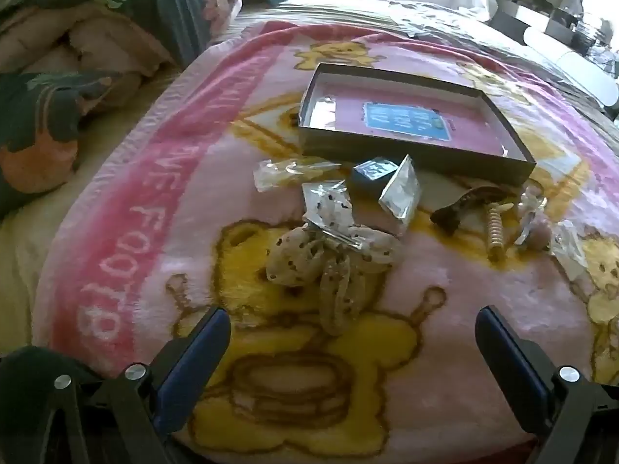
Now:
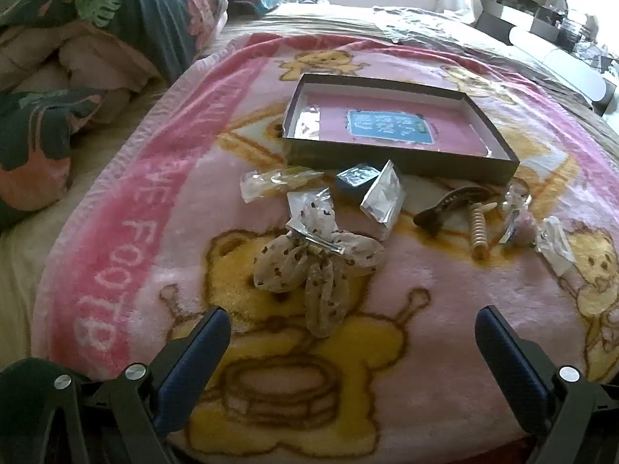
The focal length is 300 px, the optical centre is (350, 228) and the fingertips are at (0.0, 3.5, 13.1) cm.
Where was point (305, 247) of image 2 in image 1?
[322, 241]
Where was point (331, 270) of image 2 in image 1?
[348, 266]
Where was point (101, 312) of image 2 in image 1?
[106, 301]
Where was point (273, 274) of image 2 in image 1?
[287, 268]
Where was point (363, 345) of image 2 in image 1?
[376, 343]
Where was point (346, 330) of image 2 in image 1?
[360, 328]
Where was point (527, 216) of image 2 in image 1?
[543, 219]
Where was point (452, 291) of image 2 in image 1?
[467, 291]
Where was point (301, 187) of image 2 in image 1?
[317, 178]
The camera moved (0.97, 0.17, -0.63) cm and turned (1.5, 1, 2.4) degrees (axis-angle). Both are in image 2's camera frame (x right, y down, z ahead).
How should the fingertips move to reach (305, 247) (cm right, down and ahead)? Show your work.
In image 1: (322, 241)
Lens distortion: small
With the camera's turn undone = (322, 241) rotated by (-1.5, -1, -2.4) degrees = (317, 250)
Shift in x = 317 − 305 = 12 px
Pixels from centre = 317 − 350 = -33 px
Depth = (focal length × move right − pixels from centre × move ahead) / shift = (300 × 0.97 − (-33) × (-0.63)) / 12 = (291 − 20.79) / 12 = 270.21 / 12 = 22.5 cm
Right of the camera = (x − centre x) × depth / focal length = (305 − 350) × 22.5 / 300 = -3.4 cm
Down from the camera = (y − centre y) × depth / focal length = (247 − 228) × 22.5 / 300 = 1.4 cm
From the fingertips = (right, down, depth) − fingertips = (-3.4, 1.4, 22.5) − (0.0, 3.5, 13.1) = (-3.4, -2.1, 9.4) cm
Is that point where the fingertips would close? no
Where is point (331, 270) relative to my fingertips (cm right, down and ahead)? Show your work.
In image 1: (348, 266)
Lens distortion: small
With the camera's turn undone = (348, 266) rotated by (-1.5, -1, -2.4) degrees = (345, 274)
Shift in x = 345 − 331 = 14 px
Pixels from centre = 345 − 350 = -5 px
Depth = (focal length × move right − pixels from centre × move ahead) / shift = (300 × 0.97 − (-5) × (-0.63)) / 14 = (291 − 3.15) / 14 = 287.85 / 14 = 20.6 cm
Right of the camera = (x − centre x) × depth / focal length = (331 − 350) × 20.6 / 300 = -1.3 cm
Down from the camera = (y − centre y) × depth / focal length = (270 − 228) × 20.6 / 300 = 2.9 cm
From the fingertips = (right, down, depth) − fingertips = (-1.3, 2.9, 20.6) − (0.0, 3.5, 13.1) = (-1.3, -0.6, 7.5) cm
Is that point where the fingertips would close? no
